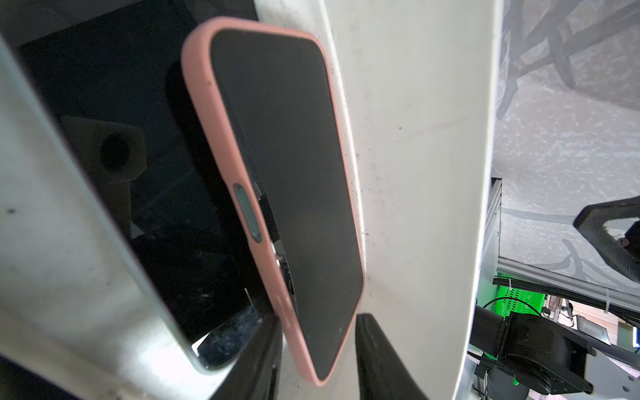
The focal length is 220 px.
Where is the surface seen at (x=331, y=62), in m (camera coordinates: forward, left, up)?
(0.120, -0.007, 0.068)

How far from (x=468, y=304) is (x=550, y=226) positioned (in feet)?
2.012

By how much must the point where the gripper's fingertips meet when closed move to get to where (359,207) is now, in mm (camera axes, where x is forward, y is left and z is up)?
(52, -27, 45)

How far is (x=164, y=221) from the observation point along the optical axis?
0.080 m

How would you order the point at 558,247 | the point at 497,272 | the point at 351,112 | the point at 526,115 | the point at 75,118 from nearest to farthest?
the point at 75,118, the point at 351,112, the point at 526,115, the point at 558,247, the point at 497,272

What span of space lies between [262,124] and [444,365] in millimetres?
158

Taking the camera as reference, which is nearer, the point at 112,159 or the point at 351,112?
the point at 112,159

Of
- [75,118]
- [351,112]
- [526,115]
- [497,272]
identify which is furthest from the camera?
[497,272]

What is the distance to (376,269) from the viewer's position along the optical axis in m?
0.157

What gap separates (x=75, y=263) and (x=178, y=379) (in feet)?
0.191

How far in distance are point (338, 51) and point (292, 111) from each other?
5.2 cm

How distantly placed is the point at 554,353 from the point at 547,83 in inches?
15.42

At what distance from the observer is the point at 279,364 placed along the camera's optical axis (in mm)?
91

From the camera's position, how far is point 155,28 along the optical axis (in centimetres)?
7.4

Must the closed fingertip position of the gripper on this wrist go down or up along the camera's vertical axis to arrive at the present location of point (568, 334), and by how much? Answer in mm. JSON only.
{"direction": "down", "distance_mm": 125}

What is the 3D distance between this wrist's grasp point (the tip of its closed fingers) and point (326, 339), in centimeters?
2.5

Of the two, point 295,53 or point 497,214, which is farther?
point 497,214

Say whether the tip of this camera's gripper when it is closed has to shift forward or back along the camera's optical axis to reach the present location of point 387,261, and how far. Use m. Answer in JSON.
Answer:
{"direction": "forward", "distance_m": 0.056}

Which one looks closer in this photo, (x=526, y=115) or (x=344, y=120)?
(x=344, y=120)

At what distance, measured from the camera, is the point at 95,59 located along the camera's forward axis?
2.58 inches

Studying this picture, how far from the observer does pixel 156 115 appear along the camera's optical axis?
76 mm

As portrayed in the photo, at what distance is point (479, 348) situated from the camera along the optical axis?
0.382 meters

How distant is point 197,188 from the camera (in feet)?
0.282

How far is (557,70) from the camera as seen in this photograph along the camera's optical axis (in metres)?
0.361

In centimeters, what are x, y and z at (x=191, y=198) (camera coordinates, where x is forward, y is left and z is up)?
(8.5, 4.8, 0.0)

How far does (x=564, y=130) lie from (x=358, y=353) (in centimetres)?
55.8

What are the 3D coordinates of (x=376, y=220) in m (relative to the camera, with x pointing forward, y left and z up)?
(0.145, -0.037, -0.013)
